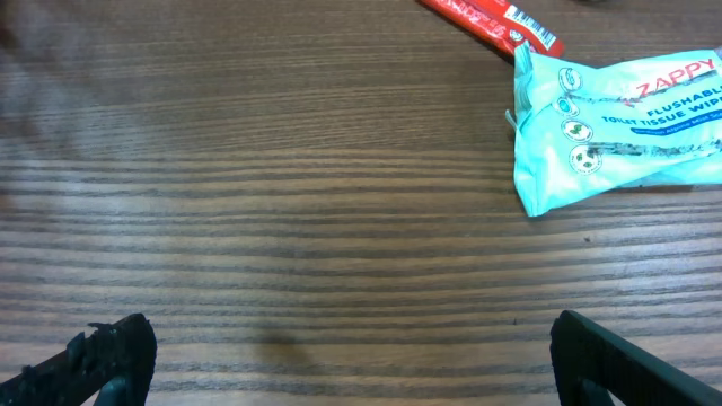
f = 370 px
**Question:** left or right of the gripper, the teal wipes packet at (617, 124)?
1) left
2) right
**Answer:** 2

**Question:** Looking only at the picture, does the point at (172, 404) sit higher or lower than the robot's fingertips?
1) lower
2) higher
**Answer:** 1

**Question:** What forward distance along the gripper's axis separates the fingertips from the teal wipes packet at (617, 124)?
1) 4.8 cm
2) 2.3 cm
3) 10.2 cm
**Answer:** 3

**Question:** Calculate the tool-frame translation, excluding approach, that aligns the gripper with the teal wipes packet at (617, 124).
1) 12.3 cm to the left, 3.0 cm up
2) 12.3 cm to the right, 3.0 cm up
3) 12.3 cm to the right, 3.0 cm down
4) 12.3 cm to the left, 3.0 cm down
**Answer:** 2

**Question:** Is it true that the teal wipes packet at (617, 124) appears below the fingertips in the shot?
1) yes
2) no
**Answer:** 2

